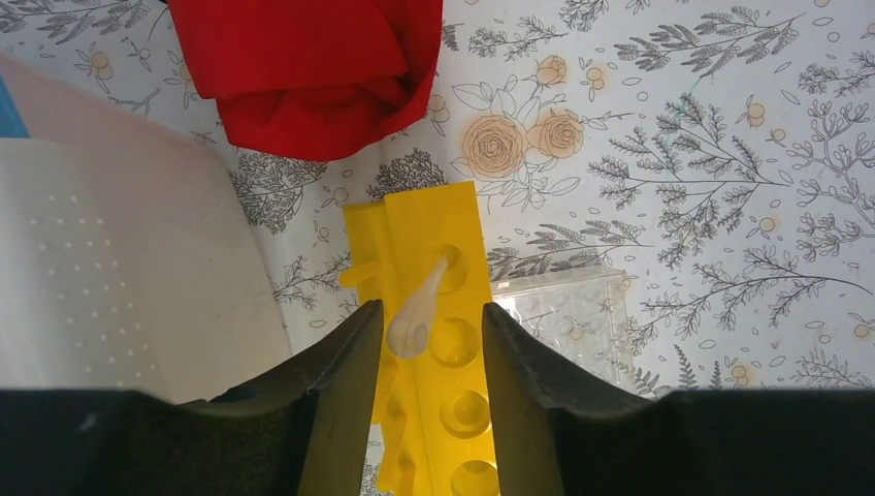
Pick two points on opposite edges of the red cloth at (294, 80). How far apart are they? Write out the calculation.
Real size ≈ 12.9 cm
Edges: (194, 80), (431, 80)
Apparent size = 431 − 194 = 237 px
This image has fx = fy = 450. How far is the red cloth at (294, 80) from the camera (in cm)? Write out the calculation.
Distance = focal length × real size / apparent size = 450 × 12.9 / 237 = 24.5 cm
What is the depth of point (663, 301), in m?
0.277
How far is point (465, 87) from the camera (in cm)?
27.1
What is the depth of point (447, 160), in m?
0.275
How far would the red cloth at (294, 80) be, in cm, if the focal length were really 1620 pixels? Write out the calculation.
Distance = focal length × real size / apparent size = 1620 × 12.9 / 237 = 88.2 cm
